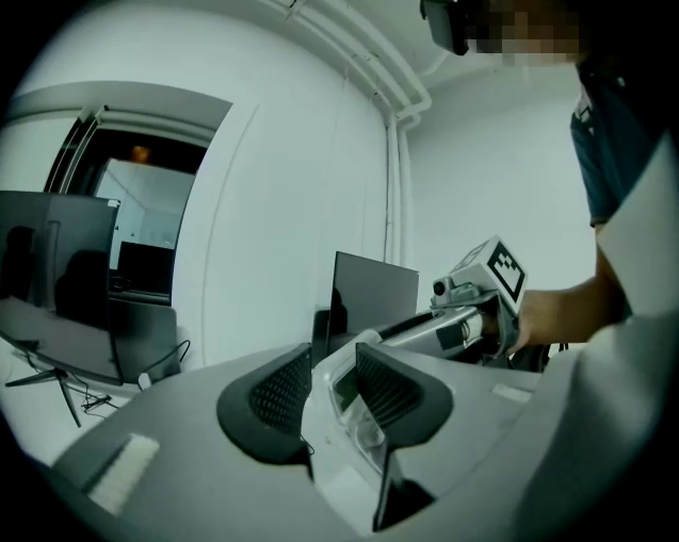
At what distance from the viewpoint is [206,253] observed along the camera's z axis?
0.422 metres

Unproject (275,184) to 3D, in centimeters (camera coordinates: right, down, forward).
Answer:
(-26.3, -35.6, 58.9)

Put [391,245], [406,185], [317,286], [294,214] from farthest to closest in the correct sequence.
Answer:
[406,185] > [391,245] > [317,286] > [294,214]

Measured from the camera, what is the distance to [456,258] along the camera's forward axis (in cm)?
101.4

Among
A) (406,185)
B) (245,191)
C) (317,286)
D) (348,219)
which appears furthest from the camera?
(406,185)

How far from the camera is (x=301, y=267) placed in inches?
26.78

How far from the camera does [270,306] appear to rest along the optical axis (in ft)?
1.925

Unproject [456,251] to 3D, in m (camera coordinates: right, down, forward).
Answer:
(0.853, -0.137, 1.019)

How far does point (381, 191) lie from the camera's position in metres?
1.106

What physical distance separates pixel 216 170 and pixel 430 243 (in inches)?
53.41

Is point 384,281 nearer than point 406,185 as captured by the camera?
Yes

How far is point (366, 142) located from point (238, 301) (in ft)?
4.301

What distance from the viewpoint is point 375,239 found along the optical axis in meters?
1.050

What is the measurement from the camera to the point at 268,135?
1.775 ft

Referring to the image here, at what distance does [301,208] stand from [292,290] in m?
0.362

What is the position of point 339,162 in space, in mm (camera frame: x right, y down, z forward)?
(1, -633, 828)

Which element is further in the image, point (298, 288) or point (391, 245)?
point (391, 245)

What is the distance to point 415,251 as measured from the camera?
4.028ft

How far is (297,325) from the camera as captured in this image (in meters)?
0.666

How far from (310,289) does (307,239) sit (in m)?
0.226

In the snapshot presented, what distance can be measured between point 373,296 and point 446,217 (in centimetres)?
97.5

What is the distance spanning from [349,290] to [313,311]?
26.1cm

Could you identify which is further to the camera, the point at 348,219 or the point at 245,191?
the point at 348,219
